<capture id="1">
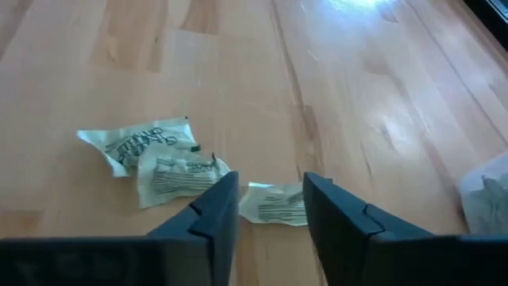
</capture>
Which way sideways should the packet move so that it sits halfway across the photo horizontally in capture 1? right
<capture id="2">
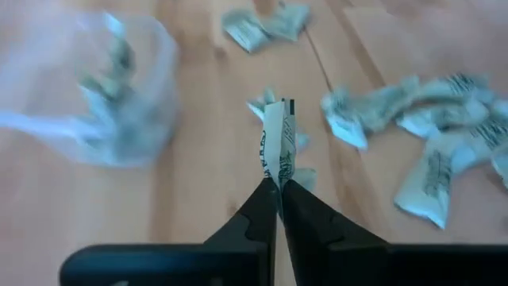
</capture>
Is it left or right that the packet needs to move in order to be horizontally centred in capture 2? left
